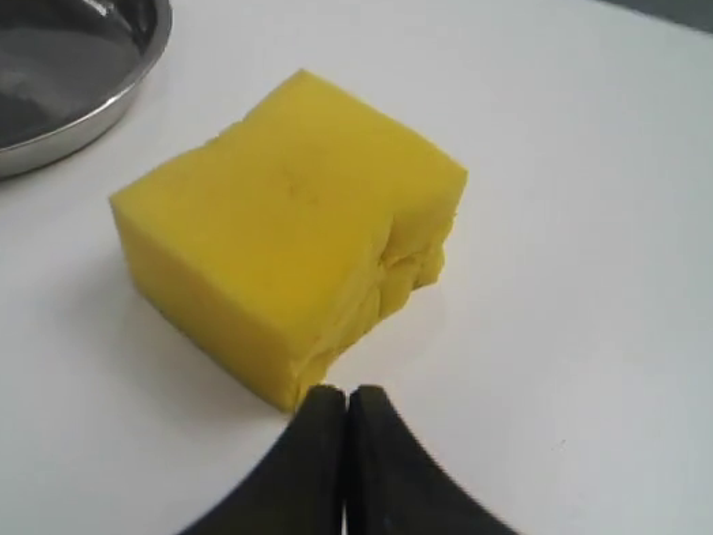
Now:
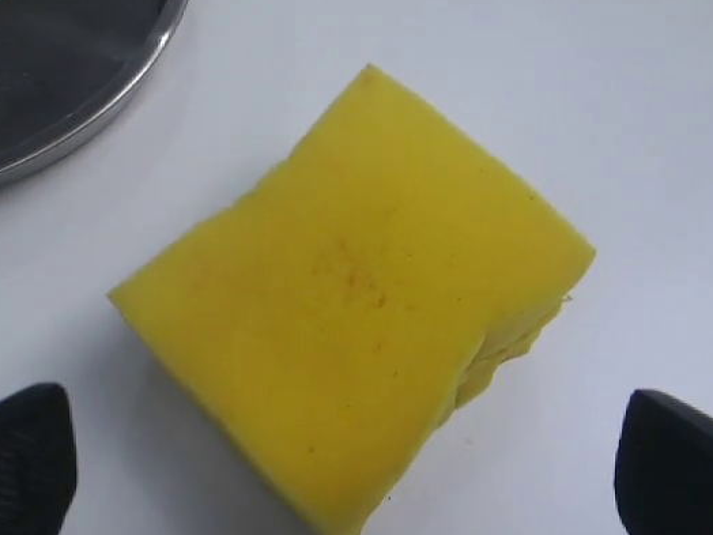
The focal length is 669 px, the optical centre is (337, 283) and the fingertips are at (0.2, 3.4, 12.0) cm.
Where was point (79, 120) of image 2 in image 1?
[81, 114]
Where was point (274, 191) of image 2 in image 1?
[233, 138]
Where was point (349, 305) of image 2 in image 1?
[291, 203]
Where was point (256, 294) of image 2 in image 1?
[222, 196]
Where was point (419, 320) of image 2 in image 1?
[343, 209]
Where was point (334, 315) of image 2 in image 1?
[280, 208]
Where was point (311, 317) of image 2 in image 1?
[263, 210]
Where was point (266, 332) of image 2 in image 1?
[230, 218]
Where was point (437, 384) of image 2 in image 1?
[358, 243]
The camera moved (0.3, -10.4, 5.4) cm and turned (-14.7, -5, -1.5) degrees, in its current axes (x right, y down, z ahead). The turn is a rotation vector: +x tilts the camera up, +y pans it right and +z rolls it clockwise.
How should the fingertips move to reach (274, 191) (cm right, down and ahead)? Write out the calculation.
Match in image 1: (233, 138)
Lens distortion: small
Corrected for the turn = (233, 138) rotated by (14.7, 5, 1.5) degrees = (292, -57)
Disparity in y = -57 - 191 = -248 px
Pixels from centre = -57 - 283 = -340 px
Depth = (focal length * move down - pixels from centre * move ahead) / disparity = (669 * (-10.4) - (-340) * 5.4) / (-248) = (-6957.6 - (-1836)) / (-248) = -5121.6 / (-248) = 20.7 cm
Right of the camera = (x - centre x) * depth / focal length = (274 - 337) * 20.7 / 669 = -1.9 cm
Down from the camera = (y - centre y) * depth / focal length = (191 - 283) * 20.7 / 669 = -2.8 cm
Offset = (right, down, depth) - fingertips = (-1.9, -2.8, 20.7) - (0.2, 3.4, 12.0) = (-2.1, -6.2, 8.7) cm
Is that point where the fingertips would close? no
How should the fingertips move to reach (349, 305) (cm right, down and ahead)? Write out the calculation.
Match in image 1: (291, 203)
Lens distortion: small
Corrected for the turn = (291, 203) rotated by (14.7, 5, 1.5) degrees = (353, 19)
Disparity in y = 19 - 305 = -286 px
Pixels from centre = 19 - 283 = -264 px
Depth = (focal length * move down - pixels from centre * move ahead) / disparity = (669 * (-10.4) - (-264) * 5.4) / (-286) = (-6957.6 - (-1425.6)) / (-286) = -5532 / (-286) = 19.3 cm
Right of the camera = (x - centre x) * depth / focal length = (349 - 337) * 19.3 / 669 = 0.3 cm
Down from the camera = (y - centre y) * depth / focal length = (305 - 283) * 19.3 / 669 = 0.6 cm
Offset = (right, down, depth) - fingertips = (0.3, 0.6, 19.3) - (0.2, 3.4, 12.0) = (0.1, -2.8, 7.3) cm
Is that point where the fingertips would close? no
